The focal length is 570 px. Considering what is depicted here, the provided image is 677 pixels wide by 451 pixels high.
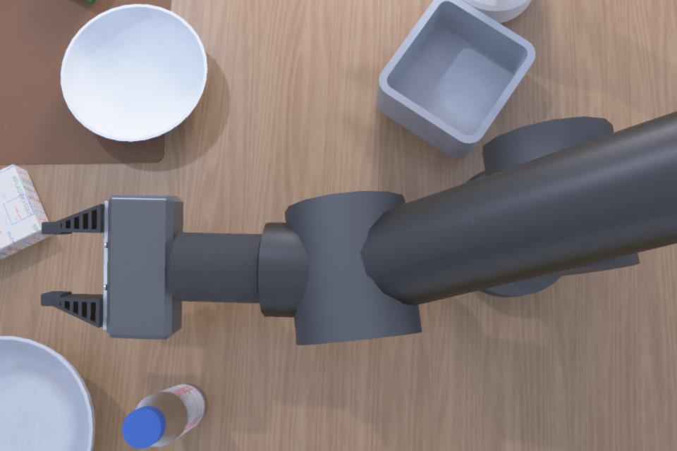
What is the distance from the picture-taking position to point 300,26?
0.641 m

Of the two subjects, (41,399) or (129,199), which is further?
(41,399)

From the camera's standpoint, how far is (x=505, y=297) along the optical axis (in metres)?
0.587

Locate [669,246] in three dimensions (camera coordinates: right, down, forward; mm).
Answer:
(346, 22, 596)

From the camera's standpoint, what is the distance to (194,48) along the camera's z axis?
0.610 m

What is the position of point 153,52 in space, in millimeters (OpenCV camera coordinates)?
(-205, -191, 630)

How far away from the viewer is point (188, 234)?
46.1cm

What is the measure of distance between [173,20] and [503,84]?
364 mm

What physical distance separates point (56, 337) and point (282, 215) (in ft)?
0.858

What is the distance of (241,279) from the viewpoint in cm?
44.0

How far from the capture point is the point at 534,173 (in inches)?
14.25

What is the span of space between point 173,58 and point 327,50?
0.171 metres

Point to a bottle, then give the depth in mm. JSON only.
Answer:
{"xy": [165, 416], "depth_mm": 460}

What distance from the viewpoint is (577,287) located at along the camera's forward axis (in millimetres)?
589

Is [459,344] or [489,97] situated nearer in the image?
[459,344]

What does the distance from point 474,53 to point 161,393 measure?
1.550 feet

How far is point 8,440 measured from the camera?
560 mm

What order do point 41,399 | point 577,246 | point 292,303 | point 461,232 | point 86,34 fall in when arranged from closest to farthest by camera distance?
point 577,246 < point 461,232 < point 292,303 < point 41,399 < point 86,34
